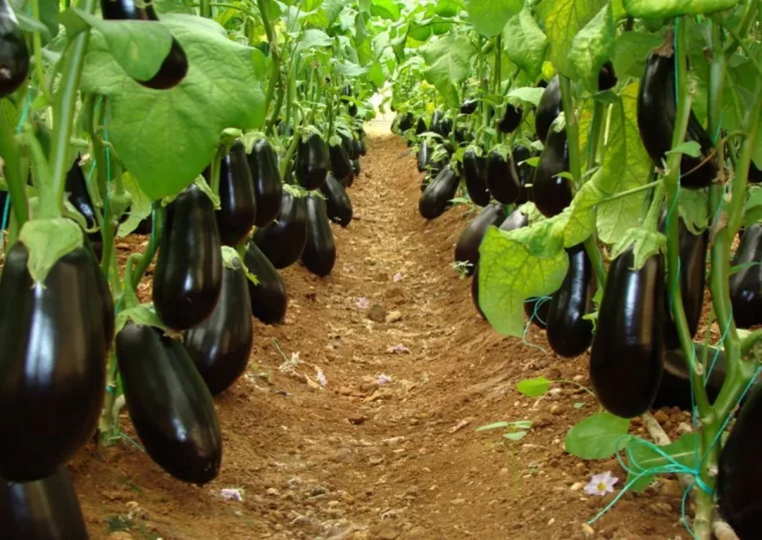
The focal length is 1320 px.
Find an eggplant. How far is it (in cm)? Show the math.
Position in the image: (630, 337)
Endpoints: (622, 415), (632, 248)
Span in the image = √((632 - 622)² + (415 - 248)²) = 167 px
Real span ≈ 18.9 cm
Distance = focal length · real span / span in the image = 1320 · 18.9 / 167 = 149.4 cm
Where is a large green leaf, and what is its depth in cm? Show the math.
Position in the image: (179, 110)
Endpoints: (117, 150), (252, 48)
Span in the image = √((252 - 117)² + (150 - 48)²) = 169 px
Real span ≈ 17.3 cm
Distance = focal length · real span / span in the image = 1320 · 17.3 / 169 = 135.1 cm
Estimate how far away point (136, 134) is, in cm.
135.0
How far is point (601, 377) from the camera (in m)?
1.534
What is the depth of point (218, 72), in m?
1.330
